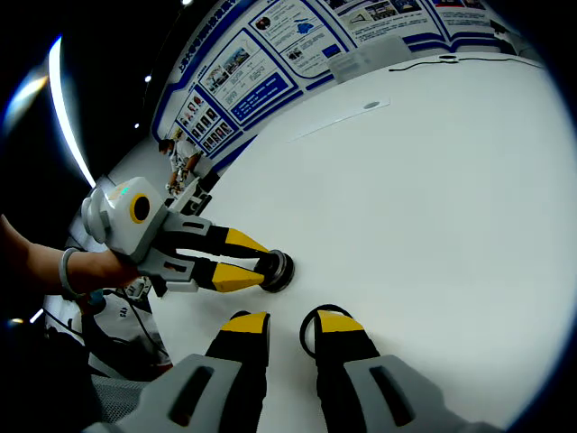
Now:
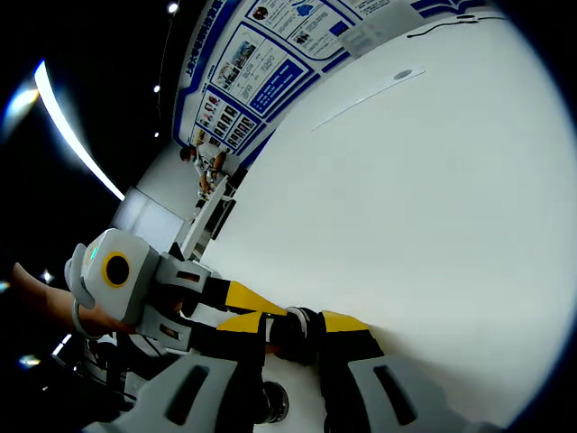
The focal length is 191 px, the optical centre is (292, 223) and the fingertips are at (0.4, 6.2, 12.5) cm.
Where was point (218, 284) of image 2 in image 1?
[219, 230]
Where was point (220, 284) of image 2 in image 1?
[221, 230]
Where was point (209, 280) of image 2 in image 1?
[211, 228]
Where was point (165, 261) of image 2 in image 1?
[172, 215]
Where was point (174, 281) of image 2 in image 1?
[180, 229]
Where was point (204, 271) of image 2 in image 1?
[207, 221]
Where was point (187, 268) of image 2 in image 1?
[192, 219]
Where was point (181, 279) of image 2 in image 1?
[187, 227]
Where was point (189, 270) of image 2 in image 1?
[194, 221]
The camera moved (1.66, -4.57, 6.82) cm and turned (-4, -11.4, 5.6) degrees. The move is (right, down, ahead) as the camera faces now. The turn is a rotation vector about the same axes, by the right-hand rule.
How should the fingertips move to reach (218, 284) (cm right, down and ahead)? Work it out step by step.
Match in image 1: (219, 230)
Lens distortion: too large to triangulate
Depth by eye ≈ 13.5 cm
Right of the camera ≈ -5.7 cm
Down from the camera ≈ 4.7 cm
Offset = (right, down, depth) - fingertips = (-5.7, 4.7, 13.5) - (0.4, 6.2, 12.5) = (-6.1, -1.5, 1.0) cm
Between the fingers? no
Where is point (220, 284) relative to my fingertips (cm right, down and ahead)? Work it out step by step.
Match in image 1: (221, 230)
Lens distortion: too large to triangulate
Depth by eye ≈ 13.4 cm
Right of the camera ≈ -5.5 cm
Down from the camera ≈ 4.7 cm
Offset = (right, down, depth) - fingertips = (-5.5, 4.7, 13.4) - (0.4, 6.2, 12.5) = (-5.9, -1.5, 0.9) cm
Between the fingers? no
